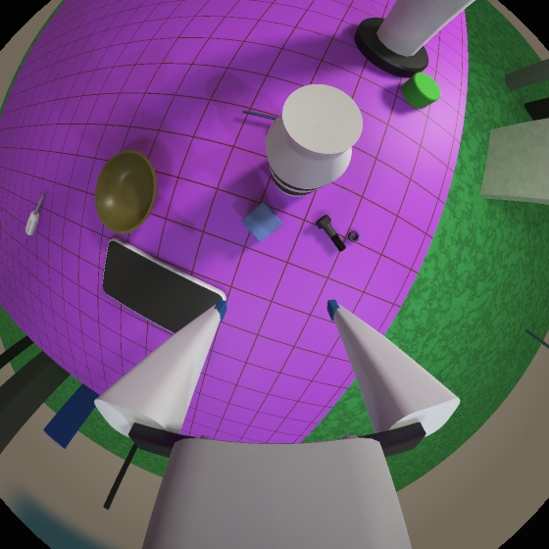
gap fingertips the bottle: 99 mm
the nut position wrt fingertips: right: 70 mm, then up: 33 mm, then forward: 76 mm
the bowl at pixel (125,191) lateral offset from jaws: left: 162 mm
